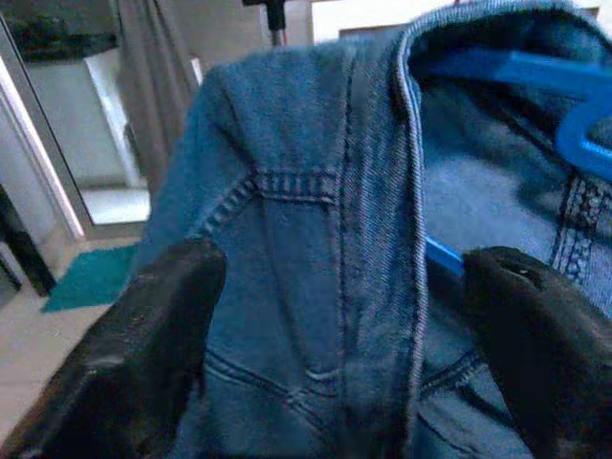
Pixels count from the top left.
Looking through the camera, pixel (196,316) is about 8 centimetres away.
Of pixel (432,13) and pixel (528,259), the camera is closer to pixel (528,259).
By my estimate, pixel (458,98) is 14 centimetres from the camera.
From pixel (348,129) to pixel (458,98) it is 5 centimetres.
Looking through the camera, pixel (348,291) is about 13 centimetres away.
